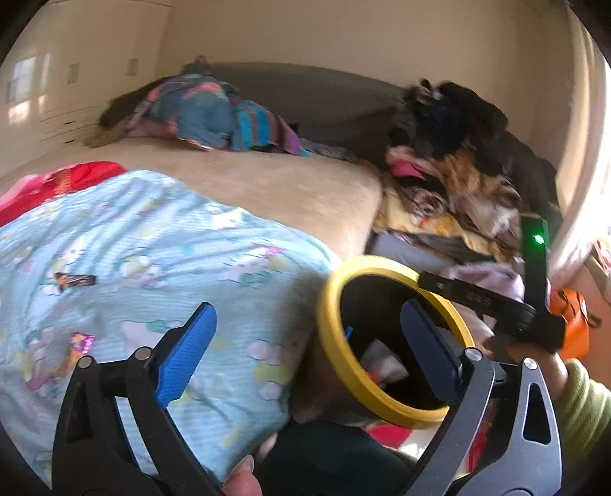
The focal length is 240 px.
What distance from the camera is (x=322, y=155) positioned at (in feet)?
4.285

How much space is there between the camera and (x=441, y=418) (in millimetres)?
152

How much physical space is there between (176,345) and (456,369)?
0.102m

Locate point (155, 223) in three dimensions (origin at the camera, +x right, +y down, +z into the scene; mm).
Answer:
(-266, -35, 356)

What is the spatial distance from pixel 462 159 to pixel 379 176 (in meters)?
0.520

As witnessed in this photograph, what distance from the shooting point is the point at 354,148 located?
144.1cm

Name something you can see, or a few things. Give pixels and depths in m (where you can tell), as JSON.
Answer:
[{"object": "light-blue cartoon-print blanket", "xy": [152, 243], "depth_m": 0.328}, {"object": "bed", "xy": [267, 186], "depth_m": 0.699}, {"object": "dark brown wrapper", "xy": [74, 281]}]

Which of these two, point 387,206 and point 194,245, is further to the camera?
point 387,206

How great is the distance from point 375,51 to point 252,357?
6.513 feet

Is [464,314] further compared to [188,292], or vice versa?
[464,314]

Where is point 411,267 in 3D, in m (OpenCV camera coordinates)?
(0.471, 0.109, 0.972)

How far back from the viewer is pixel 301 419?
0.236 m

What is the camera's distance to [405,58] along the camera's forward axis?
48.55 inches

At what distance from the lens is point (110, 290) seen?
0.226 m

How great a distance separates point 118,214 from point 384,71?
1836mm

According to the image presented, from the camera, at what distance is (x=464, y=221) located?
879 mm

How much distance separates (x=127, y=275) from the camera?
0.921ft

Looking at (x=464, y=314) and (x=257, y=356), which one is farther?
(x=464, y=314)
